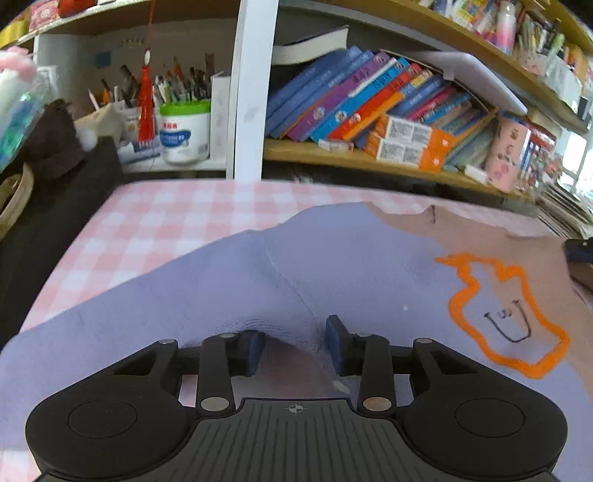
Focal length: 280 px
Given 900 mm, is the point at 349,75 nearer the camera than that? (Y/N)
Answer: Y
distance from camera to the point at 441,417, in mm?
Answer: 50 mm
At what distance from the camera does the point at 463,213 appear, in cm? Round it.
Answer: 42 cm
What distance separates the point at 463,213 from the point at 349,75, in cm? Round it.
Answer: 31 cm
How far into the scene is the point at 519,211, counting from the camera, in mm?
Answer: 543 mm
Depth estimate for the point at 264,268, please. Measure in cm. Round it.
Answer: 20 cm
